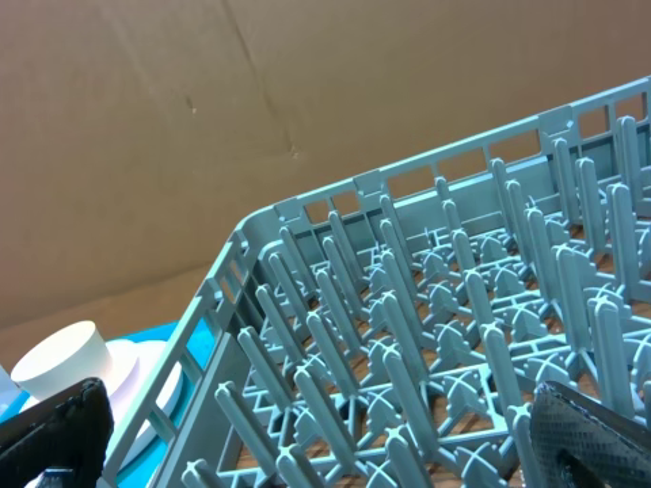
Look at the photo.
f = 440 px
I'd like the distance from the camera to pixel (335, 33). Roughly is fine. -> Depth: 51 cm.
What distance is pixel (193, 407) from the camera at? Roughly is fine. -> Depth: 31 cm.
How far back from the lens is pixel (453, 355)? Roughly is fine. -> It's about 32 cm away.
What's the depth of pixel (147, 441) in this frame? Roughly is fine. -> Estimated at 37 cm.
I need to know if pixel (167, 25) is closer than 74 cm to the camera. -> yes
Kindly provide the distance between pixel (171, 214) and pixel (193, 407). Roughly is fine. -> ~41 cm
